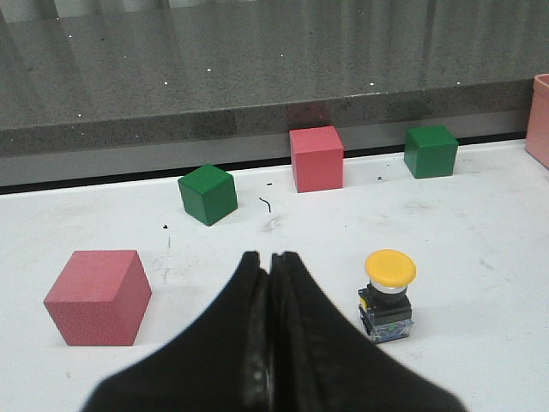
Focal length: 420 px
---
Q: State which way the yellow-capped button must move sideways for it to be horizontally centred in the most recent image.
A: left
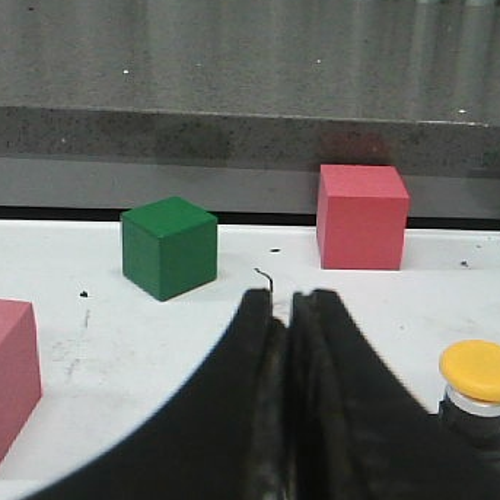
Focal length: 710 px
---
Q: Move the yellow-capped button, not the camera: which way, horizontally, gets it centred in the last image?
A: left
